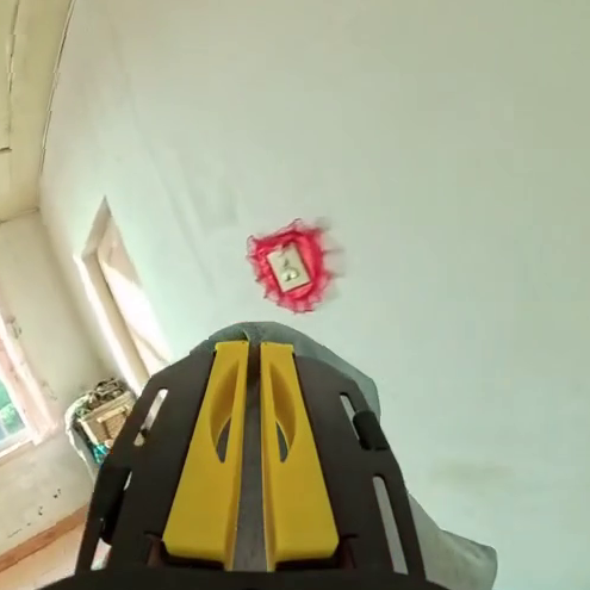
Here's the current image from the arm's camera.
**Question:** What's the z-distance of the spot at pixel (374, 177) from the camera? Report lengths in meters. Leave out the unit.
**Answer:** 0.70

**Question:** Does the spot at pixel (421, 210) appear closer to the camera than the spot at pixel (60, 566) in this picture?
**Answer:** Yep

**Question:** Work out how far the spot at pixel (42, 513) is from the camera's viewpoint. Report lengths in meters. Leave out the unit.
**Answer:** 2.57

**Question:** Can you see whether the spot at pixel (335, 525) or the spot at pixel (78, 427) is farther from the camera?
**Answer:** spot at pixel (78, 427)

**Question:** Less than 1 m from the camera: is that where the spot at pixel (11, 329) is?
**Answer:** Nope

